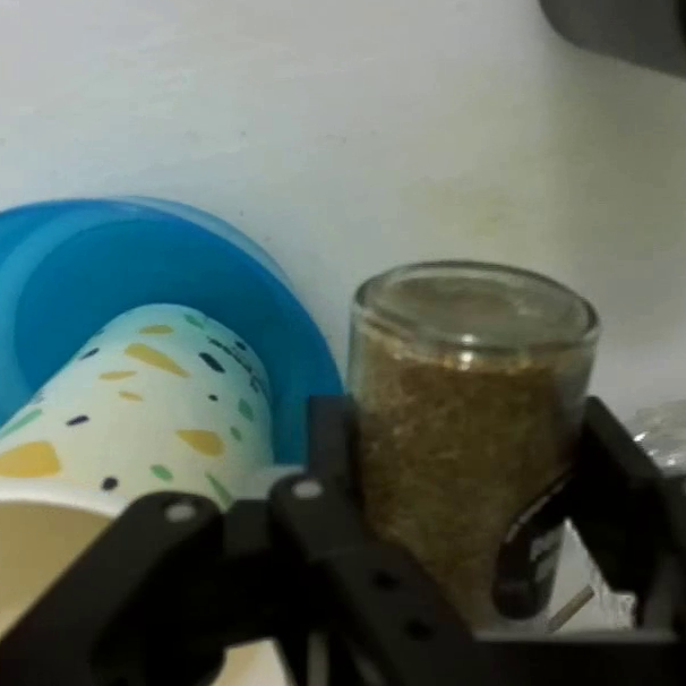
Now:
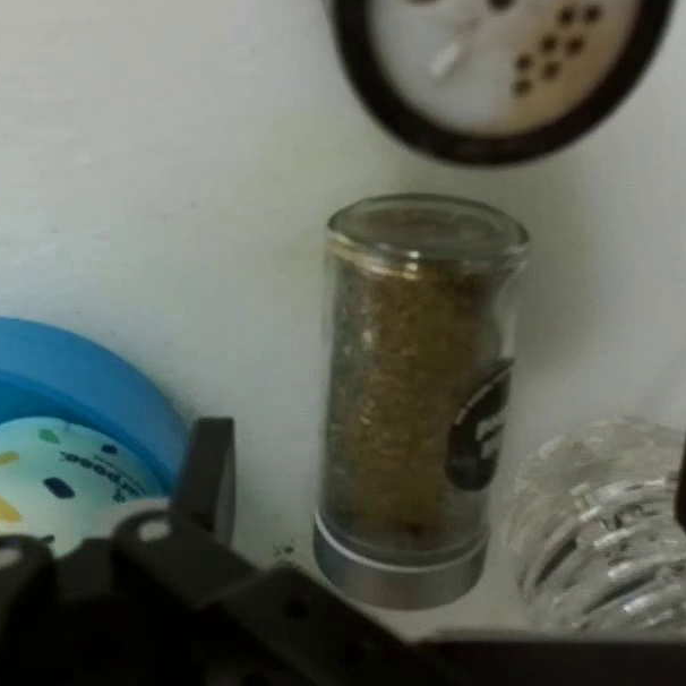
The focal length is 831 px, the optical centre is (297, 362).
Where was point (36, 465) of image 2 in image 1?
[188, 340]
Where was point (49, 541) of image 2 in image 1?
[215, 396]
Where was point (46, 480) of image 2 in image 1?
[200, 353]
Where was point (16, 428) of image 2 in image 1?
[163, 310]
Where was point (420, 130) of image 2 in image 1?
out of view
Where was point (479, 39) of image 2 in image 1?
out of view
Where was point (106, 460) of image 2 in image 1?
[240, 353]
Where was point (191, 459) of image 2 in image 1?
on the gripper
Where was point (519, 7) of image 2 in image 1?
out of view
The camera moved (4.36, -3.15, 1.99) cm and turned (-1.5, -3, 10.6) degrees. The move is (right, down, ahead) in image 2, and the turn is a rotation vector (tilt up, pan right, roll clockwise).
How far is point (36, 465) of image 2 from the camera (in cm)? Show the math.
Same point in image 1: (188, 340)
Lens distortion: small
Without the rotation = (188, 340) rotated by (1.5, 3, -10.6) degrees = (228, 335)
Disparity in x = 228 - 36 = 192 px
Pixels from centre = 228 - 297 = -69 px
Depth = (focal length · move right - pixels from centre · move ahead) / disparity = (831 · 4.36 - (-69) · 1.99) / 192 = (3623.16 - (-137.31)) / 192 = 3760.47 / 192 = 19.6 cm
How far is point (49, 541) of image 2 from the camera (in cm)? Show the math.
Same point in image 1: (215, 396)
Lens distortion: small
Without the rotation = (215, 396) rotated by (1.5, 3, -10.6) degrees = (264, 385)
Disparity in x = 264 - 49 = 215 px
Pixels from centre = 264 - 297 = -33 px
Depth = (focal length · move right - pixels from centre · move ahead) / disparity = (831 · 4.36 - (-33) · 1.99) / 215 = (3623.16 - (-65.67)) / 215 = 3688.83 / 215 = 17.2 cm
